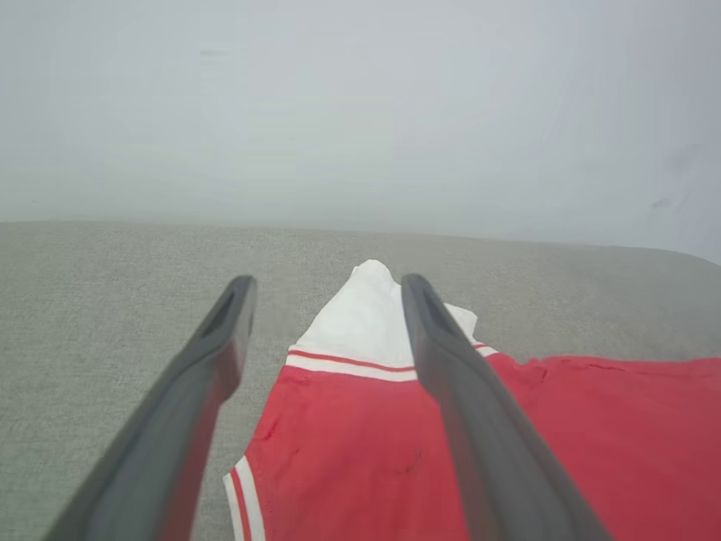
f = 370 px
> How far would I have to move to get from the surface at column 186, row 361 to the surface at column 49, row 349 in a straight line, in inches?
about 10.4 in
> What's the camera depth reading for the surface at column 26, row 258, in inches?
about 13.1 in
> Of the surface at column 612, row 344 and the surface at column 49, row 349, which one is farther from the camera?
the surface at column 612, row 344
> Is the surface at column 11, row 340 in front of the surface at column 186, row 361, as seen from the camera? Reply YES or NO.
NO
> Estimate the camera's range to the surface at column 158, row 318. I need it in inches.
about 11.5 in
